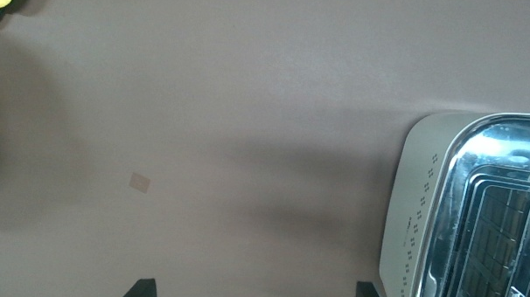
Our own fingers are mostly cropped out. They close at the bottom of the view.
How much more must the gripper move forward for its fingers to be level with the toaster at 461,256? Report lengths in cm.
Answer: approximately 10.5 cm
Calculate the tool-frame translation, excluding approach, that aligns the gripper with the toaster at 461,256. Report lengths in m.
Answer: 0.157 m right, then 0.026 m down
